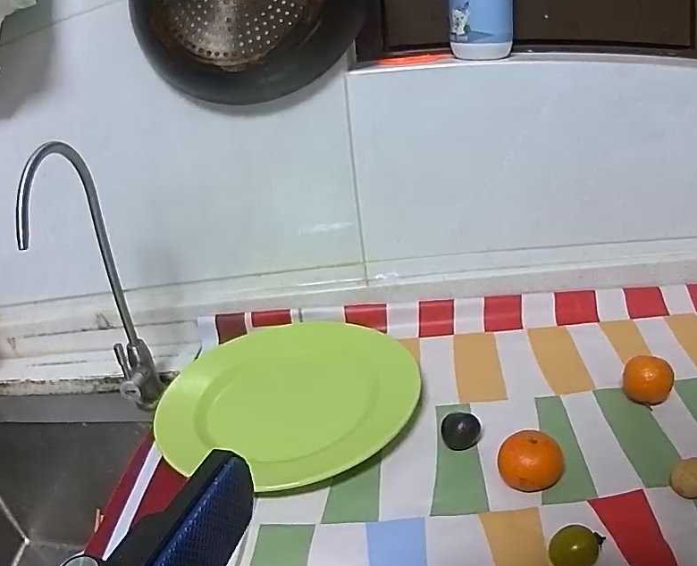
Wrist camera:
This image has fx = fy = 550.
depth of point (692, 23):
47 cm
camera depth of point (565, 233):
52 cm
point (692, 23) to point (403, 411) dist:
51 cm
